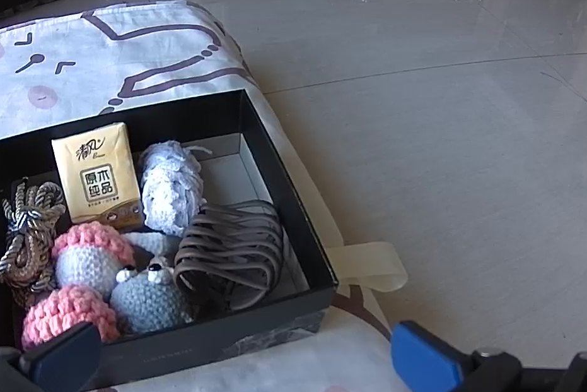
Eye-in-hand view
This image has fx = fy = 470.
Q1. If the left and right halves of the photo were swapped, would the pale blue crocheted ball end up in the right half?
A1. Yes

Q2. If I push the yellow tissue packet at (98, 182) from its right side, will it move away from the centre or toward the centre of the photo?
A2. Away from the centre

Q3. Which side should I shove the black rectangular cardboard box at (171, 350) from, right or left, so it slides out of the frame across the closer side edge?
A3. Right

